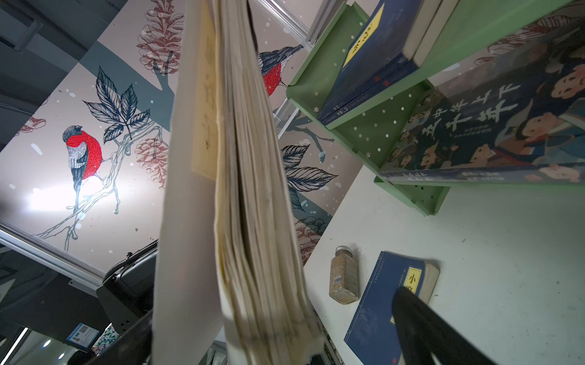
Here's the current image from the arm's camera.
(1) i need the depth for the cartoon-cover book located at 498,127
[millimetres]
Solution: 214mm
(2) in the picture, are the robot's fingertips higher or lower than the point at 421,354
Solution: higher
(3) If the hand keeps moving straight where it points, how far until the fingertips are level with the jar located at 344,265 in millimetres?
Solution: 275mm
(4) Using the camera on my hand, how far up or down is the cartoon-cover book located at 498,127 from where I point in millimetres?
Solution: up by 37mm
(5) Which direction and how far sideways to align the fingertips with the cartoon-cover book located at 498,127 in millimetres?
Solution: right by 219mm
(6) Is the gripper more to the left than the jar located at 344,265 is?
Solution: yes
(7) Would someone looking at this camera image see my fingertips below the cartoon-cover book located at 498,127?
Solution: yes
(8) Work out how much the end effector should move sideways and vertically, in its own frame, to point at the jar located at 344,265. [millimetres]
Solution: right by 125mm, then down by 290mm
